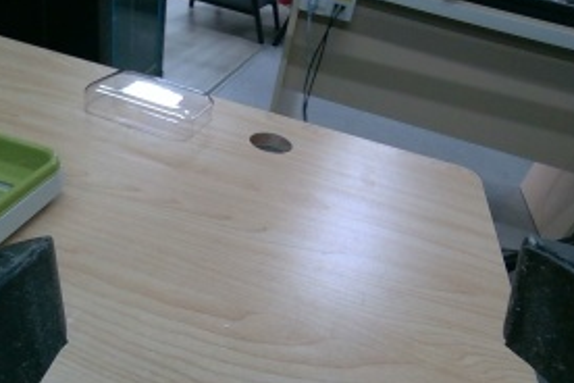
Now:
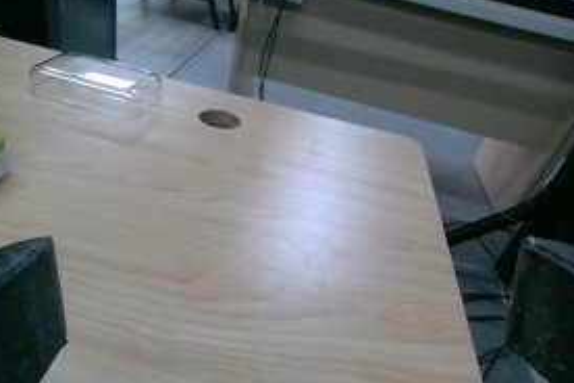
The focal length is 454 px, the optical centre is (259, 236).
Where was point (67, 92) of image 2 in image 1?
[120, 111]
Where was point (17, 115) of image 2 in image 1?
[71, 133]
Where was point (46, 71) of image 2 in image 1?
[102, 90]
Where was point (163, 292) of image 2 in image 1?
[213, 330]
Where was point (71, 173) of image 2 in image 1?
[122, 196]
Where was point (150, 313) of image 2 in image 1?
[200, 353]
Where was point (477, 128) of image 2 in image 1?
[528, 153]
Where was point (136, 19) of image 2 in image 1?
[182, 32]
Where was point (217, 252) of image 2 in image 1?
[268, 288]
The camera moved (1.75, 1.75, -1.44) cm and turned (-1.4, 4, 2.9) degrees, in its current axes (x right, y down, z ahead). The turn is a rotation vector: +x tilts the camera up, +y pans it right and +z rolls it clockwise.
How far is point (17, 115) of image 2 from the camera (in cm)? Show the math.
Match in image 1: (71, 133)
Lens distortion: small
Corrected for the turn = (71, 133) rotated by (1.4, -4, -2.9) degrees = (26, 129)
Disparity in y = 129 - 115 = 14 px
Pixels from centre = 129 - 236 = -107 px
Depth = (focal length · move down - pixels from centre · move ahead) / disparity = (454 · 1.75 - (-107) · (-1.44)) / 14 = (794.5 - 154.08) / 14 = 640.42 / 14 = 45.7 cm
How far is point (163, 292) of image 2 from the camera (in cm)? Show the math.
Match in image 1: (213, 330)
Lens distortion: small
Corrected for the turn = (213, 330) rotated by (1.4, -4, -2.9) degrees = (186, 322)
Disparity in y = 322 - 292 = 30 px
Pixels from centre = 322 - 236 = 86 px
Depth = (focal length · move down - pixels from centre · move ahead) / disparity = (454 · 1.75 - 86 · (-1.44)) / 30 = (794.5 - (-123.84)) / 30 = 918.34 / 30 = 30.6 cm
